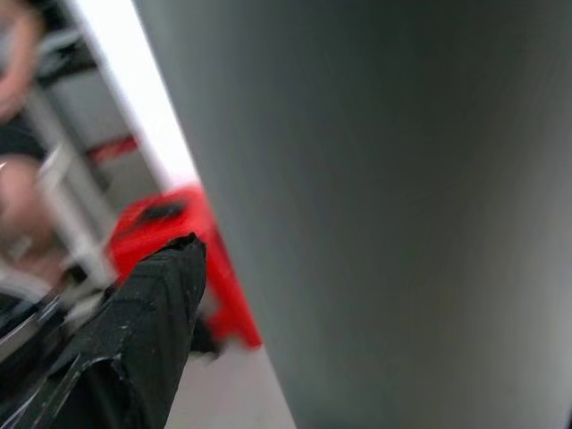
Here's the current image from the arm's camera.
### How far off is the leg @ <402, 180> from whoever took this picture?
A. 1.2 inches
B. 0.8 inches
A

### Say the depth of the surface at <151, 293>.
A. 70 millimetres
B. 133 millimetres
A

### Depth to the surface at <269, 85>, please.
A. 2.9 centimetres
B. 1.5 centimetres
A

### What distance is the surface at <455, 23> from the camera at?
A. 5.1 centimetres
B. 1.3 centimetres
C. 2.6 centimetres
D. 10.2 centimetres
C

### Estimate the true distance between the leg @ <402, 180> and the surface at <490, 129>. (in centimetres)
0.8 centimetres

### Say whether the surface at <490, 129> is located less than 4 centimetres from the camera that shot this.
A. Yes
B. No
A

